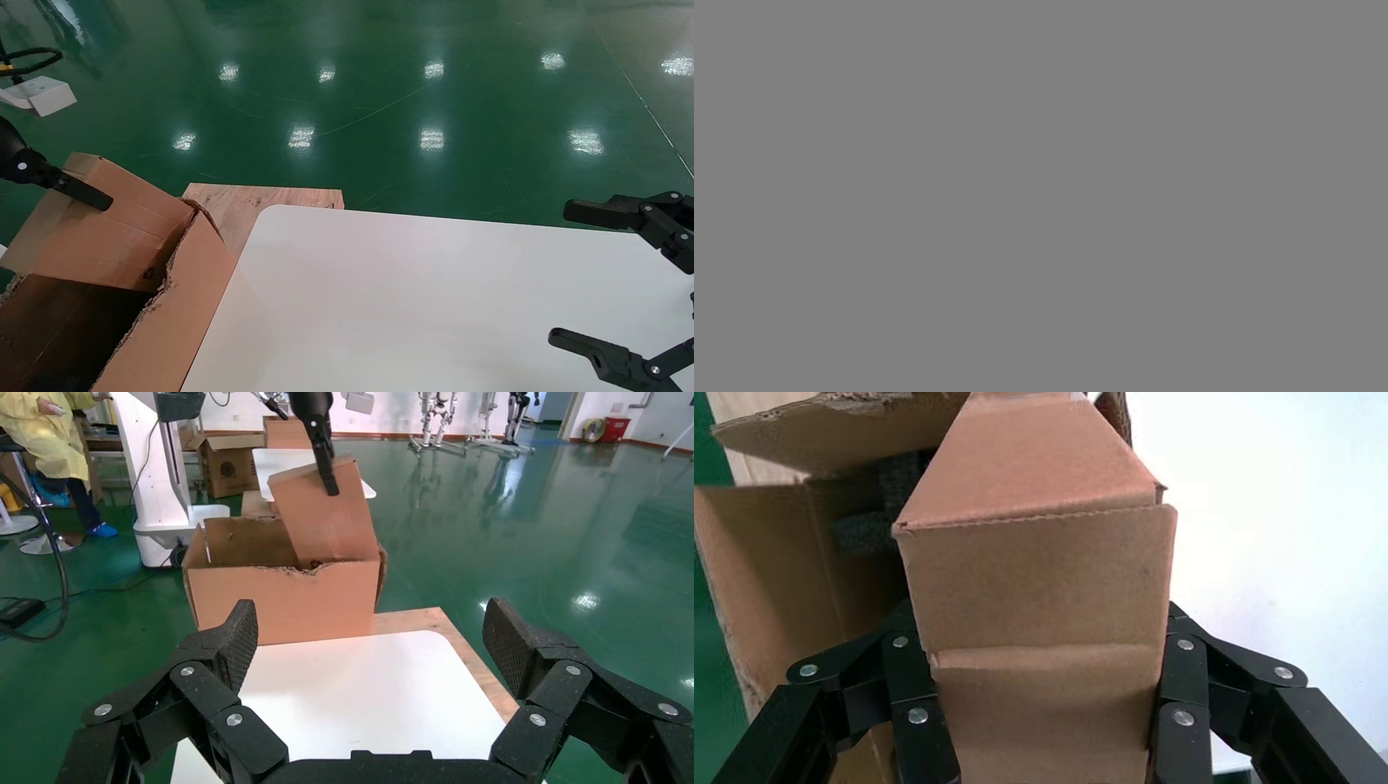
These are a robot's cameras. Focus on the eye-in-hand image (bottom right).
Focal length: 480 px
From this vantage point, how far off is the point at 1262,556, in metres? Roughly 0.515 m.
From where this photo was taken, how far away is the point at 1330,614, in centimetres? Its depth is about 53.4 cm.
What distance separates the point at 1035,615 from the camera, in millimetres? About 106 mm.
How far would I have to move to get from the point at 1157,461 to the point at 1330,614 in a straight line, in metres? About 0.255 m, straight-line.
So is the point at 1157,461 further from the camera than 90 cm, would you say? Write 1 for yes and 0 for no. 0
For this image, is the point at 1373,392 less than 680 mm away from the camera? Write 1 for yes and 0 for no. 1
